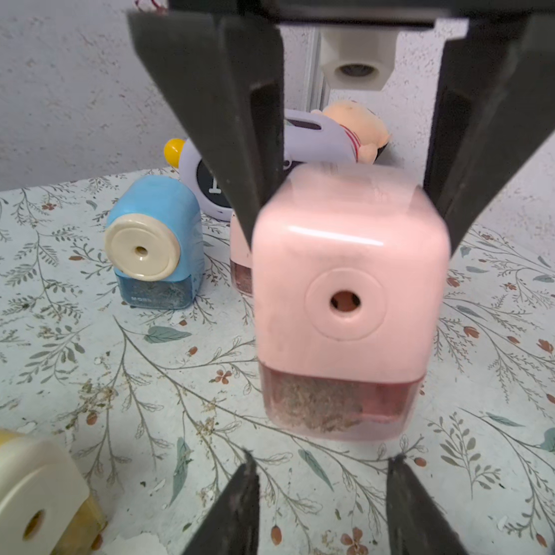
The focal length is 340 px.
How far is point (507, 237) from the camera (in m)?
0.53
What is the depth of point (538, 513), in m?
0.21
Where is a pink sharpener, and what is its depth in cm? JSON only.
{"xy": [352, 244], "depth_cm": 7.3}
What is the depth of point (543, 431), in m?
0.26
